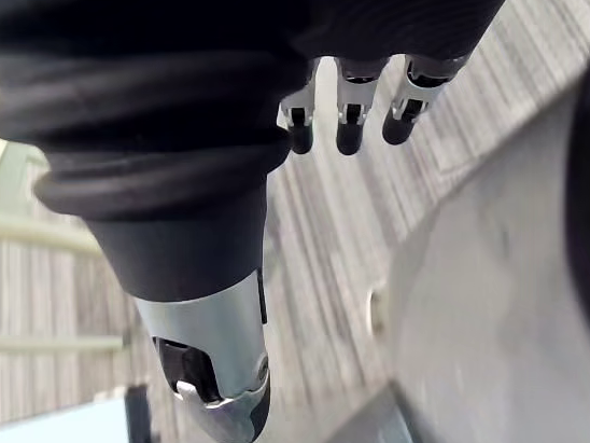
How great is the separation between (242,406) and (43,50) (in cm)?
8.0

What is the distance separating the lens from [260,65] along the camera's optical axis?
51 millimetres

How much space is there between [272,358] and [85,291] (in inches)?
25.13

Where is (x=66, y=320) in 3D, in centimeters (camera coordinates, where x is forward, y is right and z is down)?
(94.1, -66.9, 29.0)

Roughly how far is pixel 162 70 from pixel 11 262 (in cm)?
154.5

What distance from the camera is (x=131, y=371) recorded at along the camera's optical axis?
778 mm

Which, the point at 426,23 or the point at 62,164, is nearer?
the point at 62,164

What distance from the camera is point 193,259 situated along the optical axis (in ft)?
0.195

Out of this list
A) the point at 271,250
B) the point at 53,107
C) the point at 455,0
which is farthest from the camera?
the point at 271,250

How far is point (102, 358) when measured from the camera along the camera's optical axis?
2.737ft

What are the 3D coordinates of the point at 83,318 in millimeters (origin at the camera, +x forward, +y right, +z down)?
(904, -593, 272)

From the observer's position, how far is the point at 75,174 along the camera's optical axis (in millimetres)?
51

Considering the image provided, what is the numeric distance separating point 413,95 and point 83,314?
3.442 feet

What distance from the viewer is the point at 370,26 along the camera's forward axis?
0.069 m

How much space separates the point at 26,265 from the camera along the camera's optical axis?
1.125m

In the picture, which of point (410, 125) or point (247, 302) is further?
point (410, 125)

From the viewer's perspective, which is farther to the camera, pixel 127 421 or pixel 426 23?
pixel 127 421

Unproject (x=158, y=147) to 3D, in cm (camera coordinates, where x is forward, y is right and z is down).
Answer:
(5.0, -2.1, -1.1)

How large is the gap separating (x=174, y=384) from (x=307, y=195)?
0.604 metres

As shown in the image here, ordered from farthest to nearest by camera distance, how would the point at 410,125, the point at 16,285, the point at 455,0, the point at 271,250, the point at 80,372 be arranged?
the point at 16,285 > the point at 80,372 > the point at 271,250 > the point at 410,125 > the point at 455,0

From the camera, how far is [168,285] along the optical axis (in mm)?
62

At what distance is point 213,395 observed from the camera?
0.075m

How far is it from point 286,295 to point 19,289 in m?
1.049
